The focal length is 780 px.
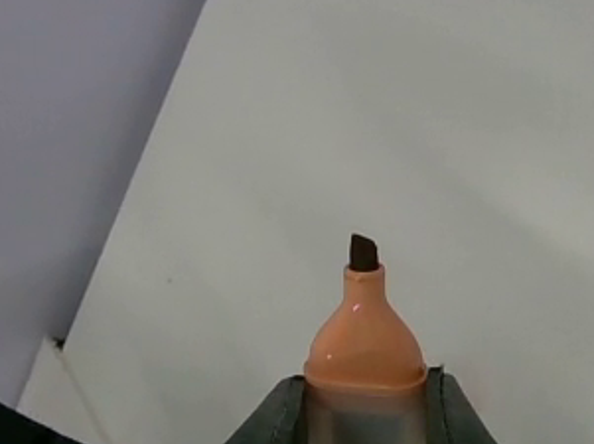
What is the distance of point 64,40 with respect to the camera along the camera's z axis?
0.573m

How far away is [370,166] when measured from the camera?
0.408 meters

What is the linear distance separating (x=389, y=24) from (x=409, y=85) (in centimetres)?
4.2

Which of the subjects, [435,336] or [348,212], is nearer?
[435,336]

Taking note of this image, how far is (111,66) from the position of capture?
23.48 inches

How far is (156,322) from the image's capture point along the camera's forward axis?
0.544 metres

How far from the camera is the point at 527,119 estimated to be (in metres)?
0.335

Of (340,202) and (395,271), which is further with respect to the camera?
(340,202)

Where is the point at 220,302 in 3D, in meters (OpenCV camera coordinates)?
(-0.046, 0.050, 0.489)

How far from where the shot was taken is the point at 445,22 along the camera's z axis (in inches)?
15.28

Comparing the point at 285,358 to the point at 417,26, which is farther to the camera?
the point at 285,358

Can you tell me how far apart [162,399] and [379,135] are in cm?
23.4

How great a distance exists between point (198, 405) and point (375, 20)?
0.823 feet

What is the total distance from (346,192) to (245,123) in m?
0.116

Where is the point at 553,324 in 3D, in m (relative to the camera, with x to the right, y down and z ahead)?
(0.103, 0.041, 0.302)

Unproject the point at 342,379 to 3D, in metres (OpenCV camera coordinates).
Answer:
(0.008, 0.028, 0.137)

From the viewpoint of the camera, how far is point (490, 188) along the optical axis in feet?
1.125

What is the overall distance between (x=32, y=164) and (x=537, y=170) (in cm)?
40.4

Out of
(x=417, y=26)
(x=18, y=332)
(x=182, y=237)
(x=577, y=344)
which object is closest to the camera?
(x=577, y=344)

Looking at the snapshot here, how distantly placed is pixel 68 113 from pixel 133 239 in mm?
101

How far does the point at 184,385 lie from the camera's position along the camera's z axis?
501 mm

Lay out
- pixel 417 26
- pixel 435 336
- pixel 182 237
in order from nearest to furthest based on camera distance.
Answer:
pixel 435 336 → pixel 417 26 → pixel 182 237

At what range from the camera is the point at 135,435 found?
0.538 metres
